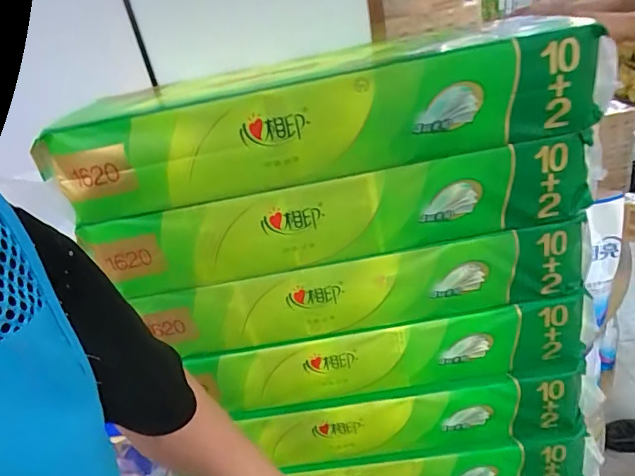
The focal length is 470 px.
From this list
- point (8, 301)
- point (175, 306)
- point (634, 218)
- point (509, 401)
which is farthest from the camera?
point (634, 218)

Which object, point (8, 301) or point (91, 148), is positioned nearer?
point (8, 301)

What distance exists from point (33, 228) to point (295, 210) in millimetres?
274

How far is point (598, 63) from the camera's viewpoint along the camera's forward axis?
462 millimetres

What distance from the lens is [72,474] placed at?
0.884 feet

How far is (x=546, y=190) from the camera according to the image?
518 millimetres

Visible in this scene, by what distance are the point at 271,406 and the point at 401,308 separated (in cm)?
21.8

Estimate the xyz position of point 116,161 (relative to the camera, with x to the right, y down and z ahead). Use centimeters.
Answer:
(-20.0, -7.6, 47.1)

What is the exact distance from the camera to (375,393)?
0.630 meters

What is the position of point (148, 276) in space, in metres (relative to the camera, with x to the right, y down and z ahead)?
(-0.194, 0.044, 0.544)

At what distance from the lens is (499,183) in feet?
1.685

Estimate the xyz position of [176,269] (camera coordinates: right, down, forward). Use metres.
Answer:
(-0.161, 0.036, 0.543)

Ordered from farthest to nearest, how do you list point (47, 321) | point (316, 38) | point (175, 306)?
point (316, 38) > point (175, 306) > point (47, 321)

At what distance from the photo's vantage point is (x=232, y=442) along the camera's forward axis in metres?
0.447

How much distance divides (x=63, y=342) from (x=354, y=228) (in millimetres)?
320

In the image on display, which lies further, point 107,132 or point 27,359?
point 107,132

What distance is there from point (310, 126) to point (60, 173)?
260 mm

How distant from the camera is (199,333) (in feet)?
1.909

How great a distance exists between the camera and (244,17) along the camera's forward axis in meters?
0.930

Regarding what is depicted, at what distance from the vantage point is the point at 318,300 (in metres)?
0.570

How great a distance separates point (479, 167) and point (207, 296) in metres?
0.338

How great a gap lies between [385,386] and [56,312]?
1.478ft

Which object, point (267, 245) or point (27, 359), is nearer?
point (27, 359)
